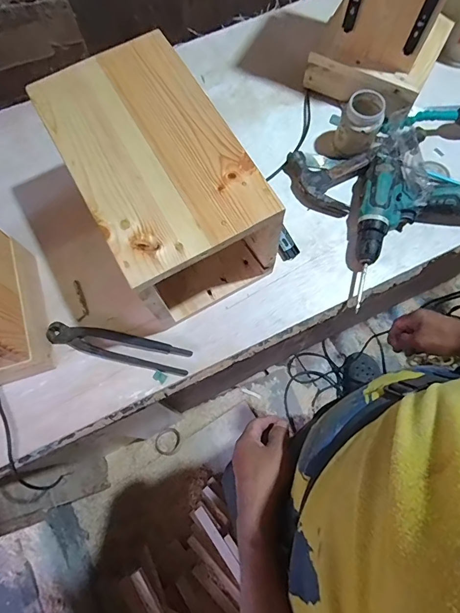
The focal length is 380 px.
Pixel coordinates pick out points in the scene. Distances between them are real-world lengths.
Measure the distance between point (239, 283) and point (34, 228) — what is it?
0.36 meters

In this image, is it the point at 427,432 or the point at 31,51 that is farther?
the point at 31,51

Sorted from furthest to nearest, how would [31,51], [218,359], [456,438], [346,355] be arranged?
[346,355] → [31,51] → [218,359] → [456,438]

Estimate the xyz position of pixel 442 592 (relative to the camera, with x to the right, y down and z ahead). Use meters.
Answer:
(0.095, 0.127, 0.168)

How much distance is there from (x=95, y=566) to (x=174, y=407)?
0.48m

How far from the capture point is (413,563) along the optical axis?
0.19 m

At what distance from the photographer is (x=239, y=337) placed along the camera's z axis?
588 millimetres

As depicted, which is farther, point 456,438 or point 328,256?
point 328,256

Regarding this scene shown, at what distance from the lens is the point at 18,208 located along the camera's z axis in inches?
25.59

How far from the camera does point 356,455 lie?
0.31 m

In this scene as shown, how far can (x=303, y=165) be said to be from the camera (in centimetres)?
64.4

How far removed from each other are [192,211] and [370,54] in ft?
1.56

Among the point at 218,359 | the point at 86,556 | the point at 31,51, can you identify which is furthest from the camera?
the point at 86,556

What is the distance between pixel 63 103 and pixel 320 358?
1.13m

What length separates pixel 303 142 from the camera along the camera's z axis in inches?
27.15

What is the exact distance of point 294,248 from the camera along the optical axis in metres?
0.62

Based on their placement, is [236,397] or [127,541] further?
[236,397]

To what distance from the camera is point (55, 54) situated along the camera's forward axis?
0.91 metres

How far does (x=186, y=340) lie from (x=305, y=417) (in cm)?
86.7

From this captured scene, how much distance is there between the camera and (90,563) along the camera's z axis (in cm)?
102.5

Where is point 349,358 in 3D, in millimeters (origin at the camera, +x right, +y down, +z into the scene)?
(417, 181, 1323)

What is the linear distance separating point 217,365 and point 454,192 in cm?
45.8

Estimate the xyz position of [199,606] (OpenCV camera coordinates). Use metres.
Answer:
(-0.082, 0.806, 1.015)
